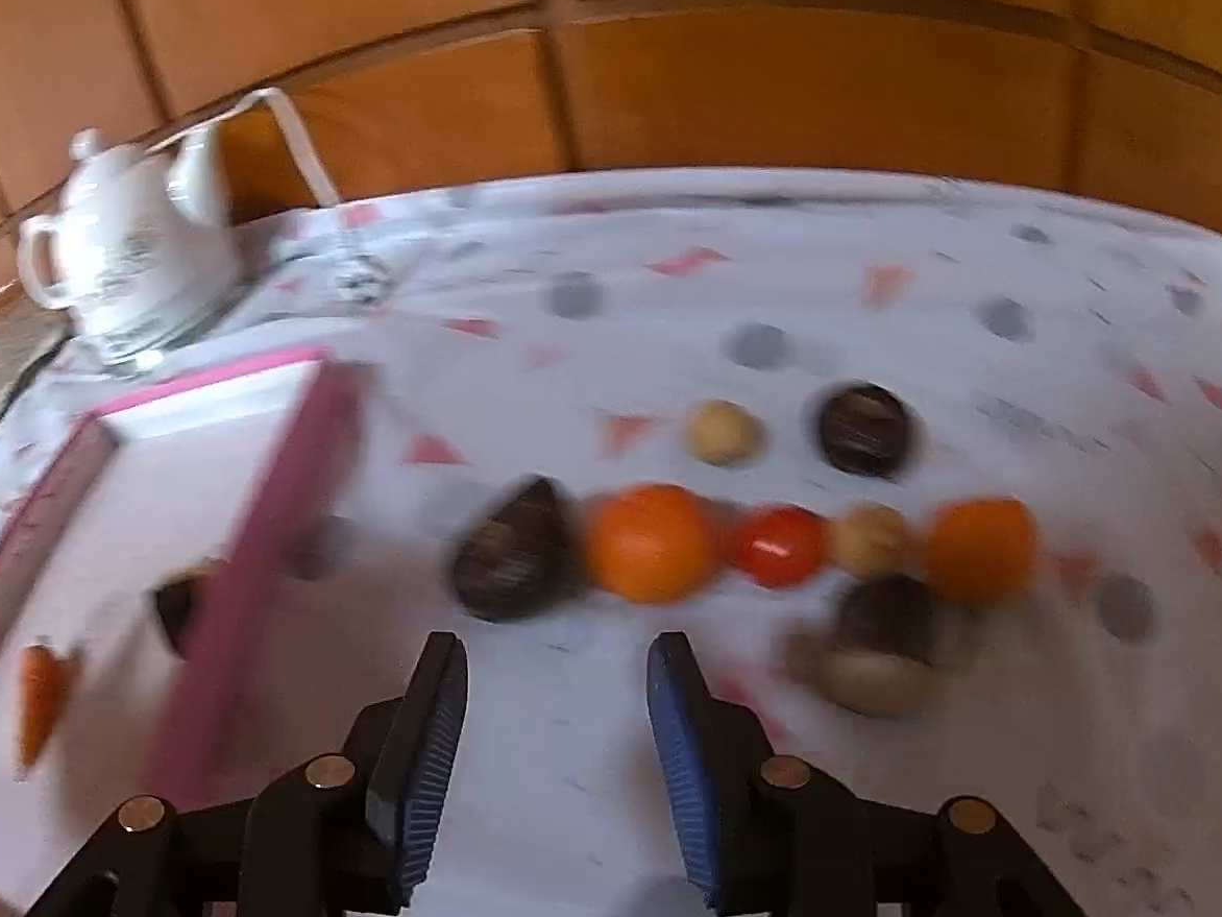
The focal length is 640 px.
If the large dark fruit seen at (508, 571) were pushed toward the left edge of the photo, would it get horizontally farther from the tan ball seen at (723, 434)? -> yes
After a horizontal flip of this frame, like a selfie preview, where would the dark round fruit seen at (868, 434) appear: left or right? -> left
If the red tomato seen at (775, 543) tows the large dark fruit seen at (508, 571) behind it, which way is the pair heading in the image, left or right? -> right
